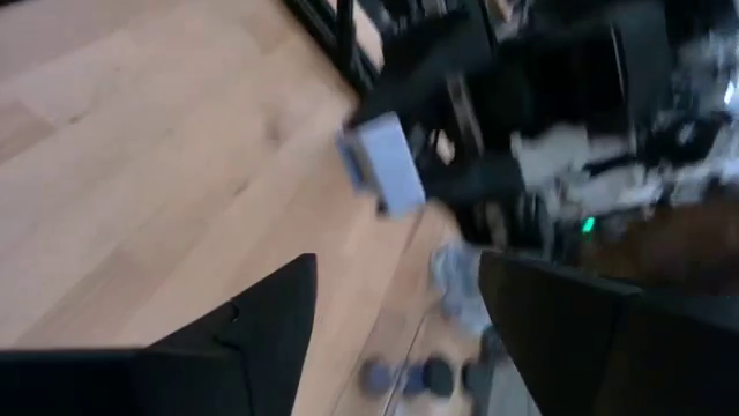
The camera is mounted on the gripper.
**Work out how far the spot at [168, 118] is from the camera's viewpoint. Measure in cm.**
36.9 centimetres or so.

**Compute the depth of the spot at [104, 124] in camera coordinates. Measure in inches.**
Estimated at 12.8 inches.

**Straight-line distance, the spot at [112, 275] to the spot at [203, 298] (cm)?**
Around 7.6 centimetres.

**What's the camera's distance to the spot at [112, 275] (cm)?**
29.6 centimetres, roughly.

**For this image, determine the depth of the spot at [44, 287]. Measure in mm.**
Approximately 265 millimetres.

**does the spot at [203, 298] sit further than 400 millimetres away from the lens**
No

